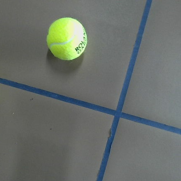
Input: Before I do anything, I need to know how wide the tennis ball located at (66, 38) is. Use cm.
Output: 6.6
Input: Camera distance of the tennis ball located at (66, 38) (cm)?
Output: 29.6
